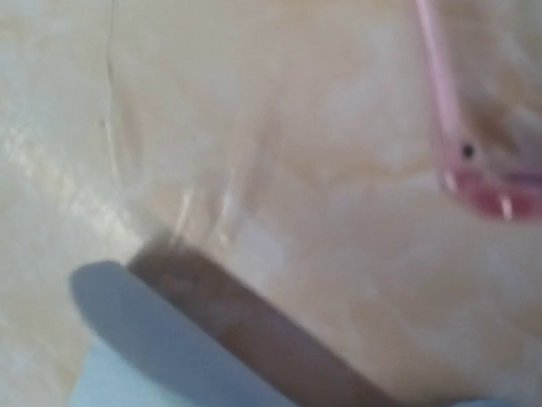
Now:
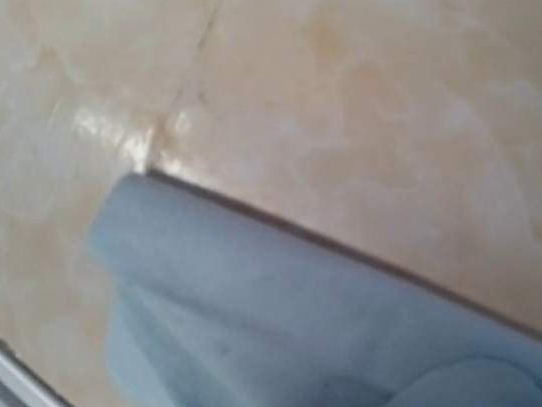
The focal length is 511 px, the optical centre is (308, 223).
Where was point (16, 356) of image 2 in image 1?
out of view
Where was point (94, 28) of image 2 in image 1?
[19, 286]
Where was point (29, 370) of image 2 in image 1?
out of view
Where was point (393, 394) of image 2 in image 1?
out of view
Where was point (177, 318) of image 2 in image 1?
out of view
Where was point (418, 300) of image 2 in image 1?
out of view
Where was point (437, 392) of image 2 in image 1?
out of view
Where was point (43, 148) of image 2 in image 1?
out of view
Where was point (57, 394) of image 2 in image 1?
out of view
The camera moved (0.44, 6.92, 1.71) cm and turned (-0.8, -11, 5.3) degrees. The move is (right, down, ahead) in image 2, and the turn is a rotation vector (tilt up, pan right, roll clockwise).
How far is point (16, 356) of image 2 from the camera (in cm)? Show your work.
Same point in image 1: out of view, so can't triangulate
Estimated depth ≈ 14.4 cm
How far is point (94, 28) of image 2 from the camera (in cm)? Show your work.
Same point in image 1: (19, 286)
Lens distortion: too large to triangulate
Estimated depth ≈ 11.8 cm
